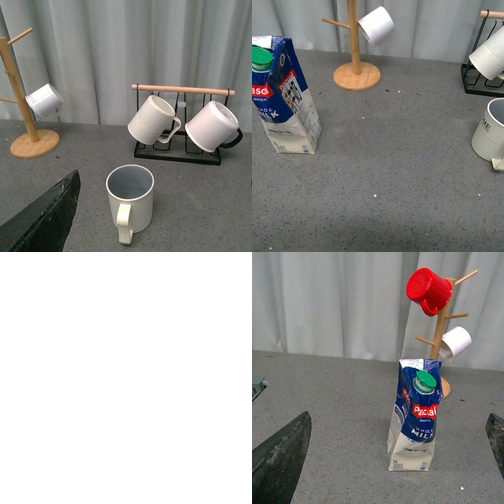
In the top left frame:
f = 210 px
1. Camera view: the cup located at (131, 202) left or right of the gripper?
left
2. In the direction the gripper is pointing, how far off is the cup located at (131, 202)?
5.7 inches
